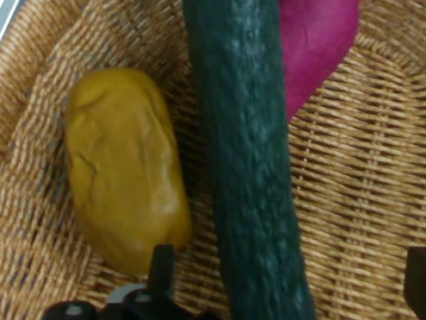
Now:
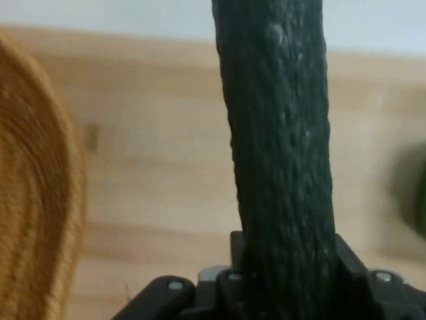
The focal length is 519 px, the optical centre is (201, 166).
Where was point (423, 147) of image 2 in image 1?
out of view
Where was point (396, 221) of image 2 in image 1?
out of view
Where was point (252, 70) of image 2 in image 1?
moved
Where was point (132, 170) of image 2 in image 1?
out of view
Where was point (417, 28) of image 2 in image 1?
out of view
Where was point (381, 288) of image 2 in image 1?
on the gripper
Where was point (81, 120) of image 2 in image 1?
out of view
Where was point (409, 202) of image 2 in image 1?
out of view
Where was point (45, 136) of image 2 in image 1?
out of view
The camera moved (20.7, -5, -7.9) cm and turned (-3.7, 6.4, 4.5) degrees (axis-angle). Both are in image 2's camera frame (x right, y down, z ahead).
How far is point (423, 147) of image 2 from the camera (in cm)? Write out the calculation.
In image 1: out of view, so can't triangulate
Depth by eye: about 34.5 cm
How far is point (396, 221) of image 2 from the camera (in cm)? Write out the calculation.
In image 1: out of view, so can't triangulate
Depth by eye: about 33.4 cm
